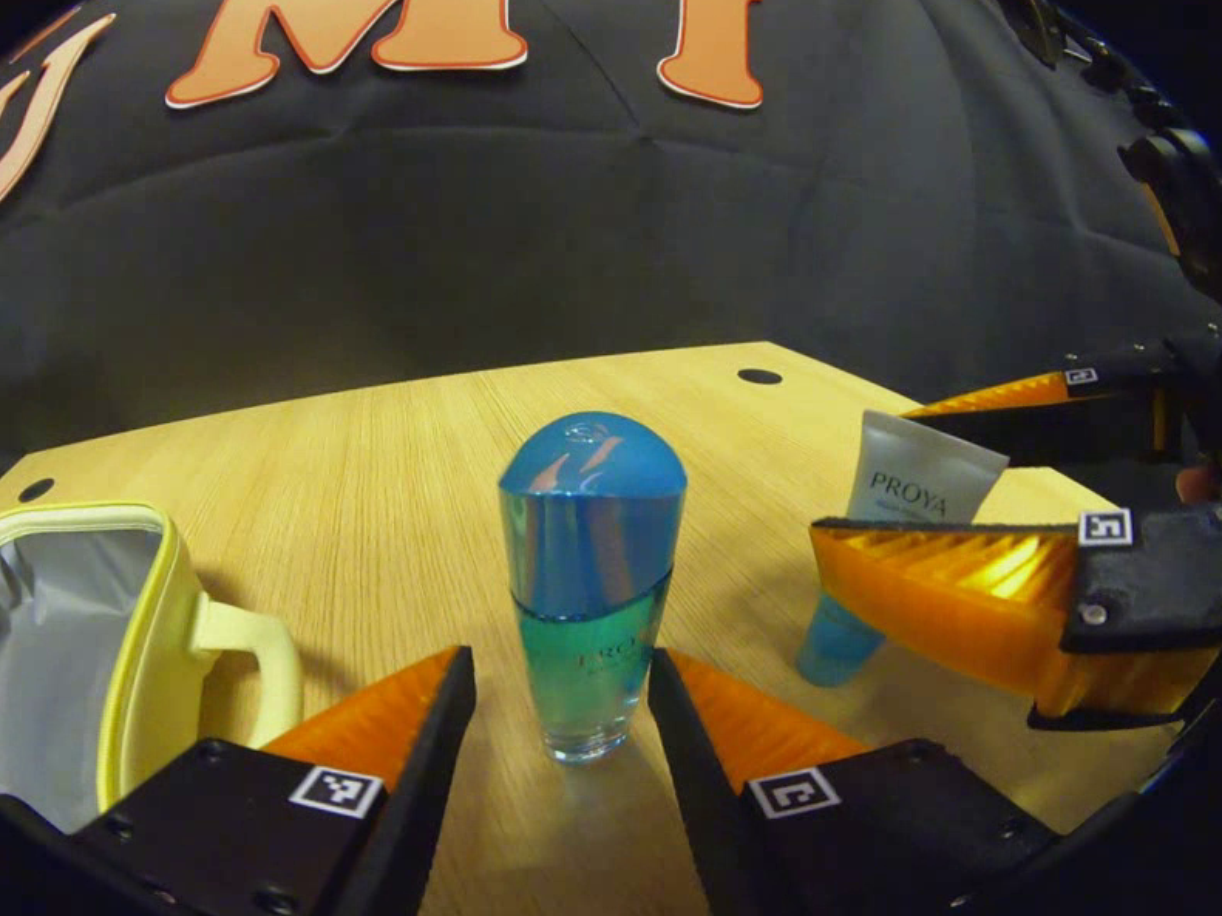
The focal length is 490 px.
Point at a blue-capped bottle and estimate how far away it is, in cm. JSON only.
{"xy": [597, 481], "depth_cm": 9.1}
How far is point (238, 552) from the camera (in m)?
0.292
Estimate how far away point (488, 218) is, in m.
0.483
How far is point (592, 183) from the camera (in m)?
0.497
